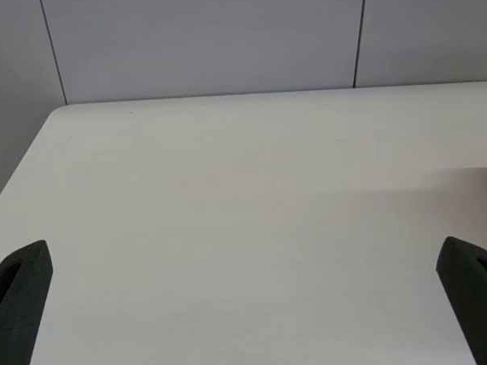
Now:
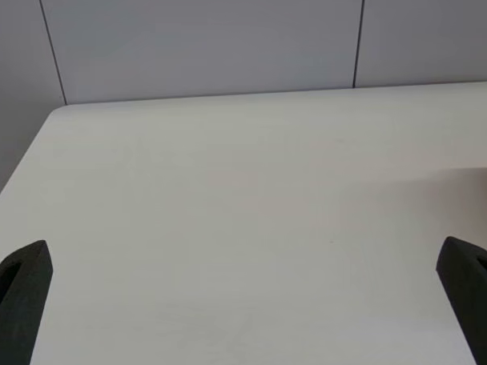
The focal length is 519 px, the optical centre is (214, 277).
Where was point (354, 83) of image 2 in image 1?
[354, 83]
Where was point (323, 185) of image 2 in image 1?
[324, 185]
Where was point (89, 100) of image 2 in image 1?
[89, 100]
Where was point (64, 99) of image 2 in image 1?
[64, 99]
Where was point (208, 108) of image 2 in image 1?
[209, 108]
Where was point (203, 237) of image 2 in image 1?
[203, 237]
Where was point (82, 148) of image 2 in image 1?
[83, 148]
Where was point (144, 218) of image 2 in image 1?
[144, 218]
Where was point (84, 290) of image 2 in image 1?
[84, 291]
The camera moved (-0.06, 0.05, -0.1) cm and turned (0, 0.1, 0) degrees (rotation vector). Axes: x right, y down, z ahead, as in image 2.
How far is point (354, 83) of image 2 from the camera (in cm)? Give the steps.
Same point in image 1: (354, 83)
Lens distortion: small
With the camera's turn undone = (354, 83) rotated by (0, -0.1, 0) degrees = (353, 83)
Parallax in x = 353 - 354 = -1 px, too small to triangulate
Depth by eye ≈ 71.7 cm
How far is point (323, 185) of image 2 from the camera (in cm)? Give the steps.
Same point in image 1: (324, 185)
Lens distortion: small
With the camera's turn undone = (324, 185) rotated by (0, -0.1, 0) degrees = (323, 185)
Parallax in x = 323 - 323 = 0 px, too small to triangulate
Depth by eye ≈ 53.4 cm
